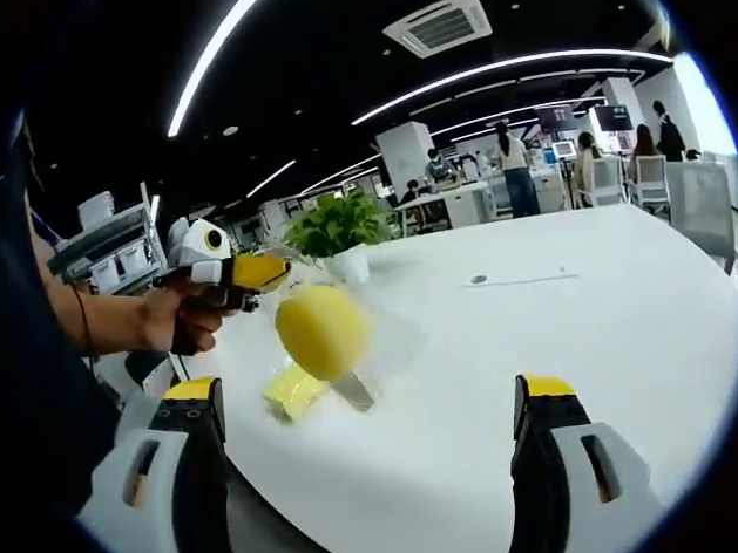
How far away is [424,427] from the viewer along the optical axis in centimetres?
25.8

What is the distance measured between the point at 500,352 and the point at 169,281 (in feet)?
1.465

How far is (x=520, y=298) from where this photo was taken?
0.426 metres

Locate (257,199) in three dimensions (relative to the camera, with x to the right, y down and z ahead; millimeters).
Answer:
(-2764, -1898, 5485)

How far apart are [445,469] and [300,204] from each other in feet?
19.929

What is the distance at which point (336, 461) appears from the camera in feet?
0.798

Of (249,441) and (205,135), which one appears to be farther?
(205,135)

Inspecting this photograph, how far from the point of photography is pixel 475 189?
2791 mm

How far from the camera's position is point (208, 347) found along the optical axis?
239 mm

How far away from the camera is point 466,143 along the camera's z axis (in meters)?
5.914

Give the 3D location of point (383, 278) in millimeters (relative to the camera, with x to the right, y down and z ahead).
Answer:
(47, 6, 829)

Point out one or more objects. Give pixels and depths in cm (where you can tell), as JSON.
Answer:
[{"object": "clear bag", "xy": [373, 347]}, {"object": "table", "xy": [554, 335], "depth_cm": 29.5}, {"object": "yellow block", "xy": [322, 332], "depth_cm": 17.1}]

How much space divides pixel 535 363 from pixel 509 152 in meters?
2.619

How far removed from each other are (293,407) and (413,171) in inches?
234.75

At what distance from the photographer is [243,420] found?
0.354m

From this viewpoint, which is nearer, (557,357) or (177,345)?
(177,345)

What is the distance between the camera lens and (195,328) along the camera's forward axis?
0.230 metres

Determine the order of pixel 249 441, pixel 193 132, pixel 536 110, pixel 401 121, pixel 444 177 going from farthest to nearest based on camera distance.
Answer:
1. pixel 401 121
2. pixel 444 177
3. pixel 193 132
4. pixel 536 110
5. pixel 249 441
